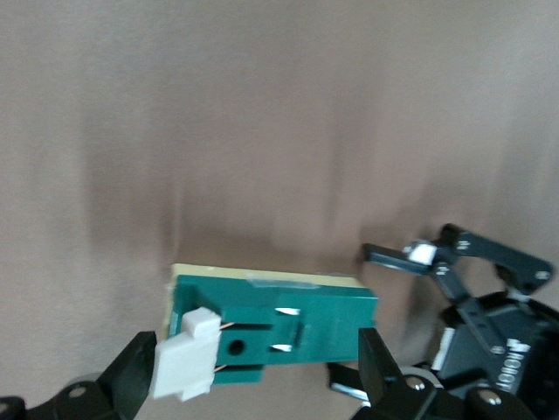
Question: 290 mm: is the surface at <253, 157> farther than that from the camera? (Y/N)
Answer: N

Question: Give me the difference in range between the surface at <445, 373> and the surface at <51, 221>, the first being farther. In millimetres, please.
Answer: 46

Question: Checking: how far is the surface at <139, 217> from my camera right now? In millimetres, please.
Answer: 176

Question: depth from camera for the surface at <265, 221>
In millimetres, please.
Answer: 201

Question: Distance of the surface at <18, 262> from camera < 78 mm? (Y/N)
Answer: N

